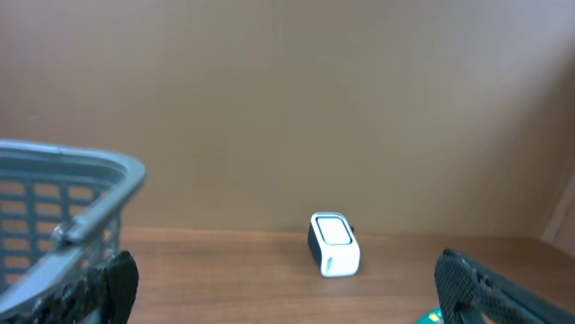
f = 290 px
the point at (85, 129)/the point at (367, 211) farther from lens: the point at (367, 211)
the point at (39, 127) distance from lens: 58 cm
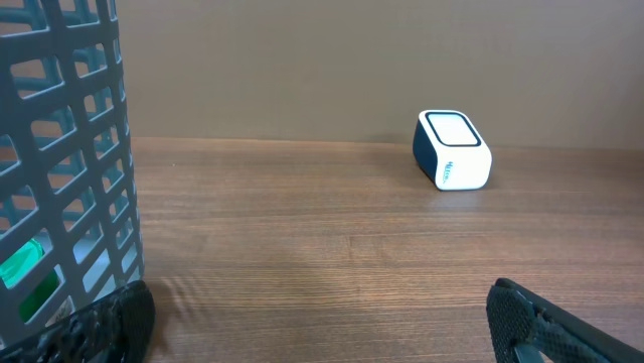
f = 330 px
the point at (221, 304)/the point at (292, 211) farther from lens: the point at (292, 211)
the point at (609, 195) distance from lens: 52 cm
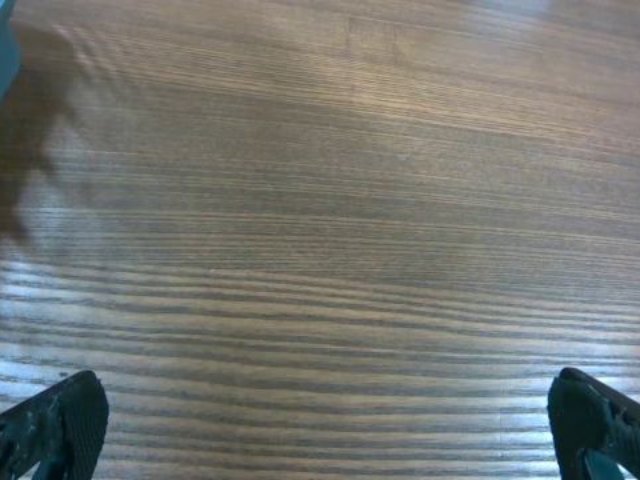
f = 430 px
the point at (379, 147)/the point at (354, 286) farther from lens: the point at (379, 147)
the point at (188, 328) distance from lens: 19 cm
